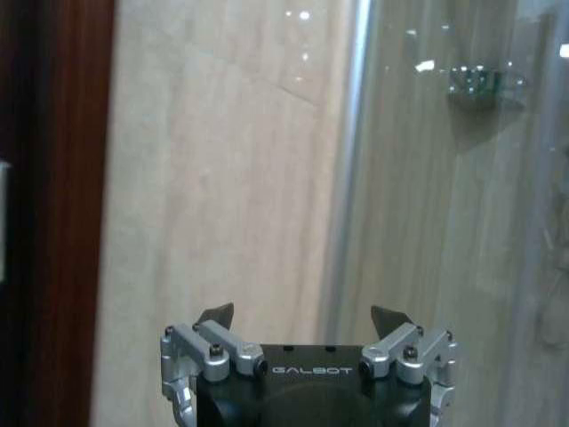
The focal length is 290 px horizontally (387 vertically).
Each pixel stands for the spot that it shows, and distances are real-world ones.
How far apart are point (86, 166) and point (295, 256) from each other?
44.5 centimetres

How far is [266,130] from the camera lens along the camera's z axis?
1.974ft

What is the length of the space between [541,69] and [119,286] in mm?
752

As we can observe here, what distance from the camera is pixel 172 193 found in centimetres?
49.1

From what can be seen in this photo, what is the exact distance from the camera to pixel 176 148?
486 millimetres

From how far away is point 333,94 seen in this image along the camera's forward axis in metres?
0.722

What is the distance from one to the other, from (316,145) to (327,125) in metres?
0.051

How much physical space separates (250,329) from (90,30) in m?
0.486

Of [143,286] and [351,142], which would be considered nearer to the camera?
[143,286]

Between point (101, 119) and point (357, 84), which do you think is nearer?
point (101, 119)

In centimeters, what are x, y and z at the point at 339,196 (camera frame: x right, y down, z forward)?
(13.0, -4.1, 74.9)

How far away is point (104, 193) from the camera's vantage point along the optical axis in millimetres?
408

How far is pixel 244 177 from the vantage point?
58.0 cm

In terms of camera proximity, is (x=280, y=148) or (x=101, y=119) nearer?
(x=101, y=119)

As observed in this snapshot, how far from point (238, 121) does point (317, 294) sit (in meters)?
0.402

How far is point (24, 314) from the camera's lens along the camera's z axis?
42.3 centimetres

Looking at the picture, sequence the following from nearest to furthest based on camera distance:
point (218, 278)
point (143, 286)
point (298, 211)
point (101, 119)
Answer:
1. point (101, 119)
2. point (143, 286)
3. point (218, 278)
4. point (298, 211)

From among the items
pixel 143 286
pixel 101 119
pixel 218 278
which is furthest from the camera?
pixel 218 278

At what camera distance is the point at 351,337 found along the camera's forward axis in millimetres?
719

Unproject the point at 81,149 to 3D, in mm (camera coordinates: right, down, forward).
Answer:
(-277, -67, 385)

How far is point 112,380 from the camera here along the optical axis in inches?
18.27

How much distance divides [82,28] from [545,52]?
28.15 inches

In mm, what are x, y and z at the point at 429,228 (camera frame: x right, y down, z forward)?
(297, 17, 609)
